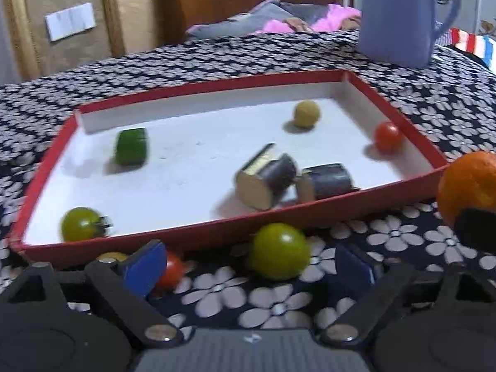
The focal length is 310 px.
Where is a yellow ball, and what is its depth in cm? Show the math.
Position in the image: (306, 111)
Edge pixels: (306, 128), (307, 100)
Size in pixels = √((307 − 306)² + (128 − 100)²) = 28 px
Real size ≈ 2.8 cm
Distance = focal length × real size ÷ size in pixels = 310 × 2.8 ÷ 28 = 31.0 cm
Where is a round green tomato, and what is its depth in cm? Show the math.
Position in the image: (279, 252)
Edge pixels: (252, 245), (309, 259)
Size in pixels = √((309 − 252)² + (259 − 245)²) = 59 px
Real size ≈ 3.2 cm
Distance = focal length × real size ÷ size in pixels = 310 × 3.2 ÷ 59 = 16.8 cm
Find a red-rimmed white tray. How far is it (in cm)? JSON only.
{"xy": [207, 128], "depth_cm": 30.6}
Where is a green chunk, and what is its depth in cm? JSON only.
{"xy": [131, 141], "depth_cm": 25.2}
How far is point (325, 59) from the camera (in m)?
0.502
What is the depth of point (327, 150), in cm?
26.9
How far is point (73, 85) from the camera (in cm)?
47.0
